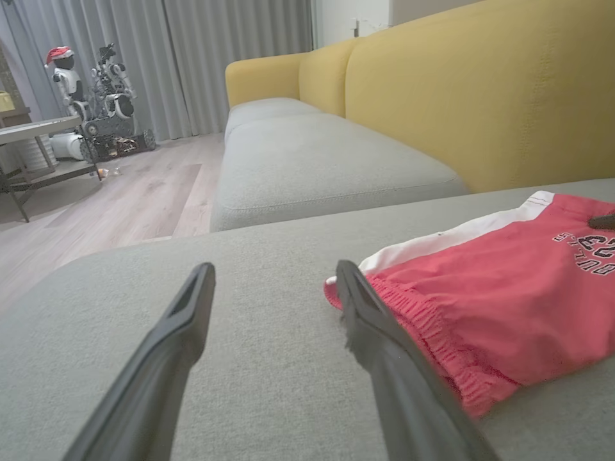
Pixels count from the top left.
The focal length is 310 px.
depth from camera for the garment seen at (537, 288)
~0.22 meters
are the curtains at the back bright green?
no, the curtains at the back are grey.
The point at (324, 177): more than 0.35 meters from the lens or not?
Yes
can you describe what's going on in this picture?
a gripper with two dark fingers is held over a grey sofa seat, with a piece of red and white clothing lying on the right. the sofa has a yellow back and stretches away into the room. in the background there are grey curtains, a pale wood-look floor, a table and some robot-like figures, one wearing a santa hat.
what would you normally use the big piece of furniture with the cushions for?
sitting or lounging on
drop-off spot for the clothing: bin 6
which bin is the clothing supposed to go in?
it's supposed to go in bin 6.
